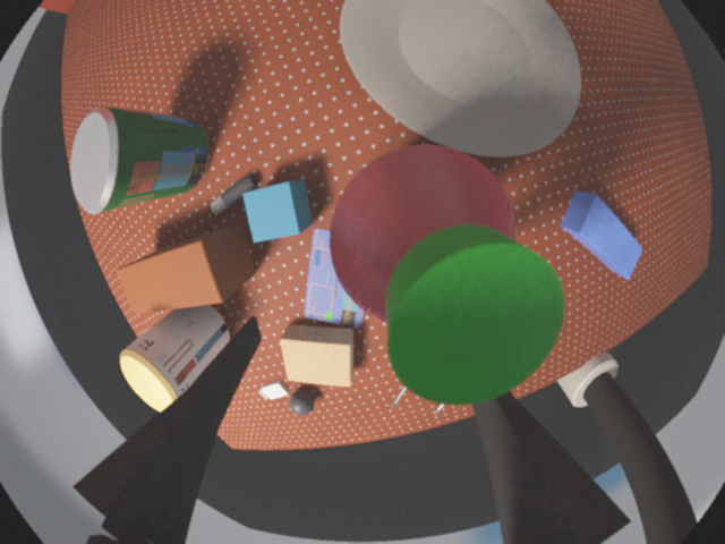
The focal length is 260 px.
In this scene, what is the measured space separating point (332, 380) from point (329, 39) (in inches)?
12.06

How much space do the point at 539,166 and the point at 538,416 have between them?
1696 millimetres

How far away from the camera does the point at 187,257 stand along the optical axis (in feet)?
0.528

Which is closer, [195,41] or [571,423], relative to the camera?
[195,41]

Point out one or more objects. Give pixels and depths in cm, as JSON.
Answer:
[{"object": "block", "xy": [189, 272], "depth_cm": 16.5}, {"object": "plug", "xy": [233, 194], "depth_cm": 19.1}, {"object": "bottle", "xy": [450, 280], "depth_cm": 3.2}, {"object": "can", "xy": [173, 353], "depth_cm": 17.2}, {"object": "cube", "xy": [278, 211], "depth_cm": 17.0}, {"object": "ball", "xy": [301, 402], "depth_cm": 25.5}]

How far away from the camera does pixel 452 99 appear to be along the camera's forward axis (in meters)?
0.162

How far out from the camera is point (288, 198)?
6.57 inches

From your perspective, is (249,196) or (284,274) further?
(284,274)

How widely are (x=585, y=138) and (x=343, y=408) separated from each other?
1.296ft

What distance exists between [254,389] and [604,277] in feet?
1.455

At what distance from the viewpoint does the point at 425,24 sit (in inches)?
5.43

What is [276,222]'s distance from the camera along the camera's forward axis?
0.569 ft

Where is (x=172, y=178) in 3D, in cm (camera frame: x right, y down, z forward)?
(-14.7, -7.3, 15.5)

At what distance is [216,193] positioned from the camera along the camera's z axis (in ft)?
0.671

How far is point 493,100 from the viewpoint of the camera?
0.518ft

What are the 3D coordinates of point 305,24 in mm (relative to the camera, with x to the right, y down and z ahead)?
(-48, -210, 146)

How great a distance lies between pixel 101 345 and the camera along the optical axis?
1307mm
